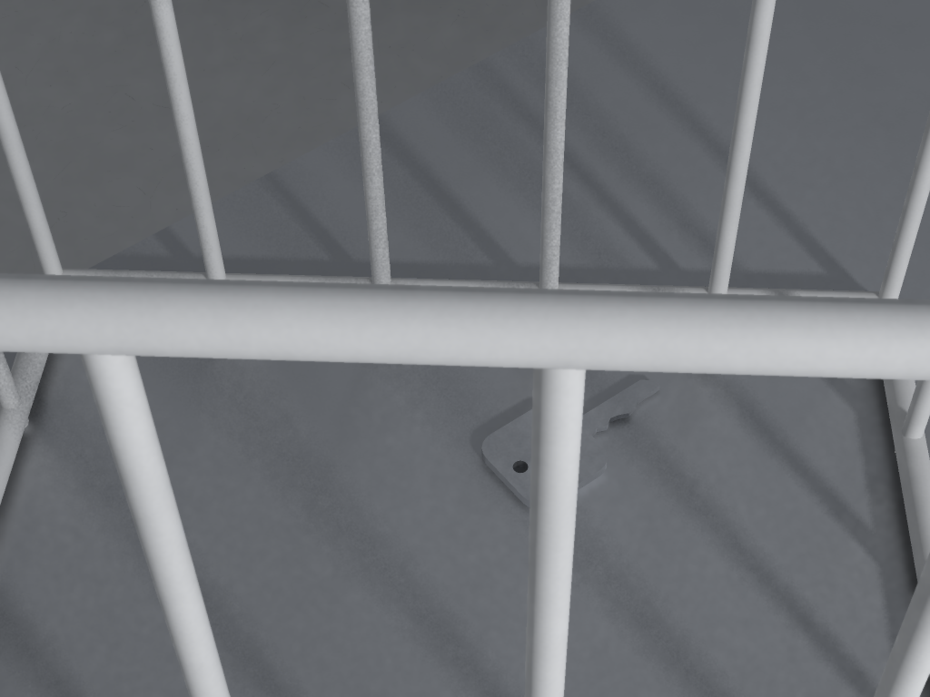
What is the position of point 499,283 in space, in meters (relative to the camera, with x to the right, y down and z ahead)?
(0.010, -0.018, 0.422)

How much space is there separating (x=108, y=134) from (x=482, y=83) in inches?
50.82

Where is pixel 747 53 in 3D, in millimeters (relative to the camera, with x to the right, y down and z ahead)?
(67, -70, 355)

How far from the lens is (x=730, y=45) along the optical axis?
1.666 feet

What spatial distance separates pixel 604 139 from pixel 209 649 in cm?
30.8

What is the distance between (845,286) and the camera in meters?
0.432

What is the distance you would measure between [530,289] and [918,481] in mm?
253

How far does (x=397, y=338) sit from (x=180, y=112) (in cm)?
24.7

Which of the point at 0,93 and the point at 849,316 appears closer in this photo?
the point at 849,316

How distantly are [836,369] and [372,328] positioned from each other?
0.150ft

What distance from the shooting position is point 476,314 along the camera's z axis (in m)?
0.146

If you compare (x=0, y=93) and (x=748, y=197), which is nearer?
(x=0, y=93)

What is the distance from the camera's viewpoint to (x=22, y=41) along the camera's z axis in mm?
1828

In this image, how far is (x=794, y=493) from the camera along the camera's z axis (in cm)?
38.4

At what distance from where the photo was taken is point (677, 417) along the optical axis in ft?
1.316

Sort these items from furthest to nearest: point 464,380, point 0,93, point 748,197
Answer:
point 748,197, point 464,380, point 0,93

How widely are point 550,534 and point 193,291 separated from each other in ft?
0.169

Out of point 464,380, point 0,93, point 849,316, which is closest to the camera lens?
point 849,316

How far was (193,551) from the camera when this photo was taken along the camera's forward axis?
37.5 centimetres

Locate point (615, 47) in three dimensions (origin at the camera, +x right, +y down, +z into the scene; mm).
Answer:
(51, -103, 508)

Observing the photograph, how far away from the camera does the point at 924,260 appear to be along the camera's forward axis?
438 millimetres

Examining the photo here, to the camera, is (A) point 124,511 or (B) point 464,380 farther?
(B) point 464,380

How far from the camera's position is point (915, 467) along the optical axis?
0.377 metres
